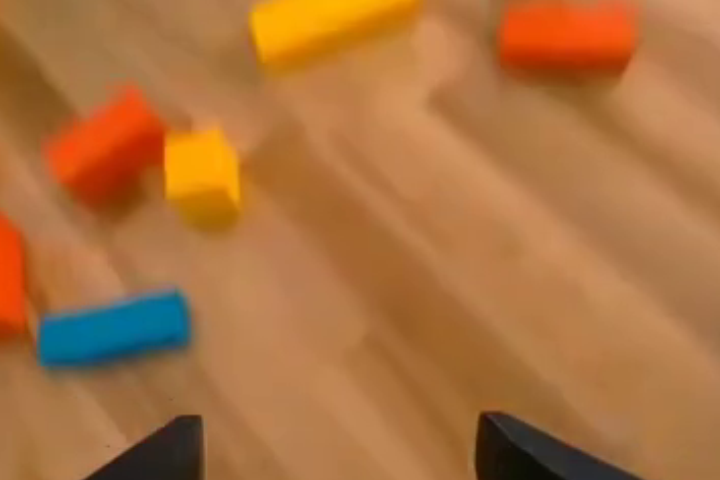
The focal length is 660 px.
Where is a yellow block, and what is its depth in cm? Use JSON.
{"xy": [346, 7], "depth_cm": 34.9}
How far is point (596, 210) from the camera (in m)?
0.304
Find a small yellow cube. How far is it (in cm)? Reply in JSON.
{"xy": [202, 165], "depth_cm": 32.3}
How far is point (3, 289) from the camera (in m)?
0.336
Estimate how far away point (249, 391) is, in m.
0.316
